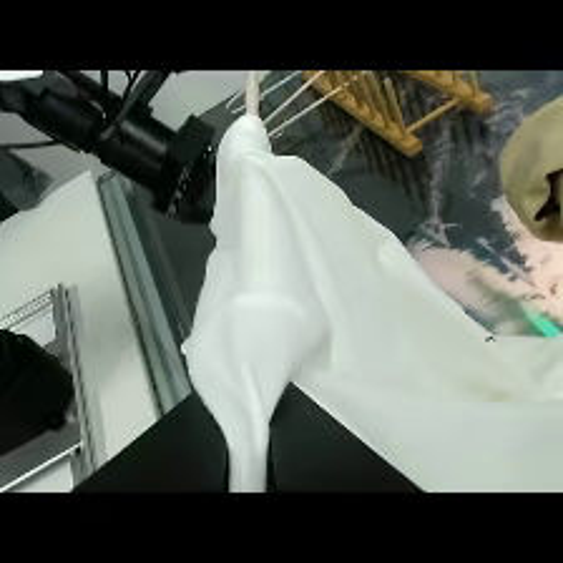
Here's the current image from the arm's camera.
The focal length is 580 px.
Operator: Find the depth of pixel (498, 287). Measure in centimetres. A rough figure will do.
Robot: About 54 cm
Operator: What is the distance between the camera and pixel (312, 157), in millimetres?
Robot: About 801 mm
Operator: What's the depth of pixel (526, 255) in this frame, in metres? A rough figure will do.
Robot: About 0.54 m
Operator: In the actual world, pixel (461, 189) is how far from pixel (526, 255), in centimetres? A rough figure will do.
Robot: About 13 cm
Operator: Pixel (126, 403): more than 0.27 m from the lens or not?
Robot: Yes
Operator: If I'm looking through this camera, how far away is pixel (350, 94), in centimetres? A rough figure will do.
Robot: About 83 cm
